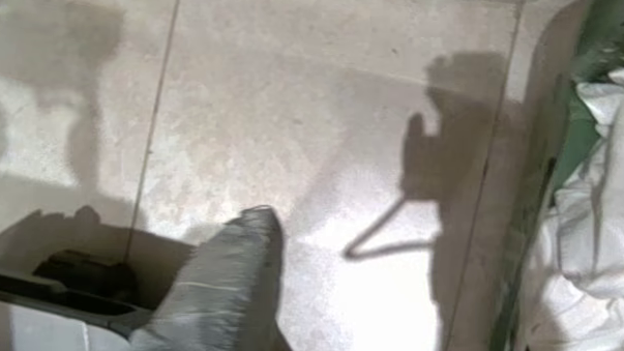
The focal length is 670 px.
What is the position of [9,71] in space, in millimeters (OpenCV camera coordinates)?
(-309, -105, 772)

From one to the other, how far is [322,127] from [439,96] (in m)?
0.129

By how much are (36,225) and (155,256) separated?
13.1 centimetres

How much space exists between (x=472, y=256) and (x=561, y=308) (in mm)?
122

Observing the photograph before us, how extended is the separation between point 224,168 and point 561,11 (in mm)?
398

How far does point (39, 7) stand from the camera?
0.767 meters

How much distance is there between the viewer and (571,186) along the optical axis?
2.047ft

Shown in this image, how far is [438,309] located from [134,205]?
0.338 metres

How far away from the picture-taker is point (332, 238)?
71.5 cm

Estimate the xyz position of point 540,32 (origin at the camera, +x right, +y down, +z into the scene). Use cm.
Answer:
(24.8, -15.5, 71.2)

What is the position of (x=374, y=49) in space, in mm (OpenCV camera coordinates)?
(68, -133, 724)

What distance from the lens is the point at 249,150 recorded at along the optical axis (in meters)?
0.728

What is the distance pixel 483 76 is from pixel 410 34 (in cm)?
9.0

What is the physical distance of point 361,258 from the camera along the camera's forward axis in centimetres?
71.3

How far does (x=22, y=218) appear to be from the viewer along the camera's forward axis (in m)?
0.762

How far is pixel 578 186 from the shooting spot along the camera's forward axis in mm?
622

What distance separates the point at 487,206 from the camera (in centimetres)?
70.9

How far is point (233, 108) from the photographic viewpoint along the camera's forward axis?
733mm
